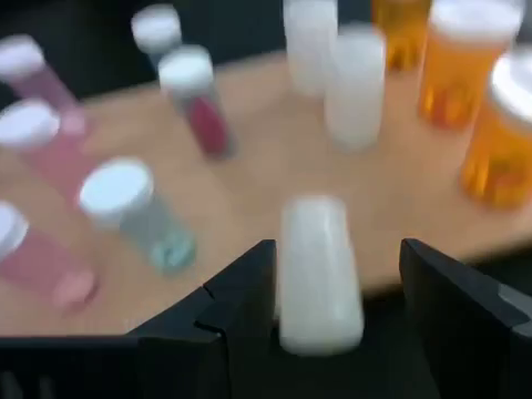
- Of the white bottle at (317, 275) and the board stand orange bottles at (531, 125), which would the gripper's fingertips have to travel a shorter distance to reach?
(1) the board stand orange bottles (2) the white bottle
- 2
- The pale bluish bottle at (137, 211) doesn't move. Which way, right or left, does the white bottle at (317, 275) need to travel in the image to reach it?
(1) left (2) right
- 1
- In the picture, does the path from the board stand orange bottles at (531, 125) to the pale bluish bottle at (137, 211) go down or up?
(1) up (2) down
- 2
